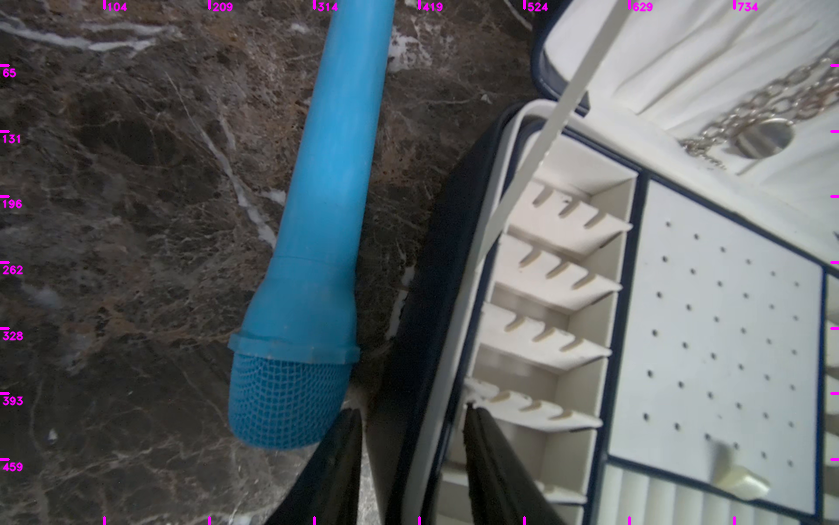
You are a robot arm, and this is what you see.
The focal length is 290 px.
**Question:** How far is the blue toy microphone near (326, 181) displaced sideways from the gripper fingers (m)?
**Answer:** Close to 0.036 meters left.

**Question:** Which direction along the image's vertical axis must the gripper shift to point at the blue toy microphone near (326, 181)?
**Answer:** Shift up.

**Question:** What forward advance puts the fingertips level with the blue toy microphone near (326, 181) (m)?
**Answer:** 0.061 meters in the pointing direction.

